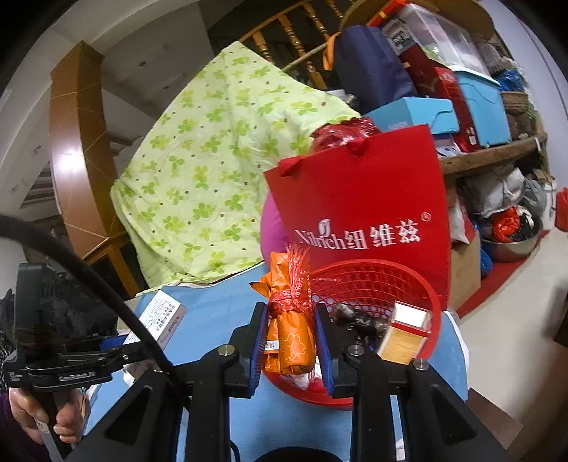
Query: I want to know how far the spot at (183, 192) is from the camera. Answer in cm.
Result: approx. 113.2 centimeters
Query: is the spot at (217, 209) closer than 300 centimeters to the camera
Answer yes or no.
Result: yes
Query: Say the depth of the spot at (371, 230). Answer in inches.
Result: approx. 12.9 inches
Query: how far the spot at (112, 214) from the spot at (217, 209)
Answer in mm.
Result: approx. 731 millimeters
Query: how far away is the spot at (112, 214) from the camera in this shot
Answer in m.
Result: approx. 1.038 meters
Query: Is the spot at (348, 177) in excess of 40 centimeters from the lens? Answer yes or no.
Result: no
